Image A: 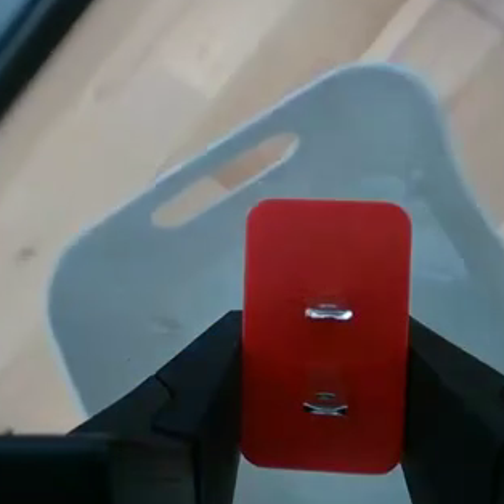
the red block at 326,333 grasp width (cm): 2.8
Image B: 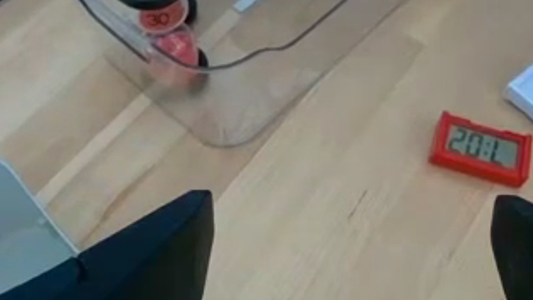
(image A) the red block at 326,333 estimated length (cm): 4.5
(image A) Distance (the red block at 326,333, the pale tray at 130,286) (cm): 17.3
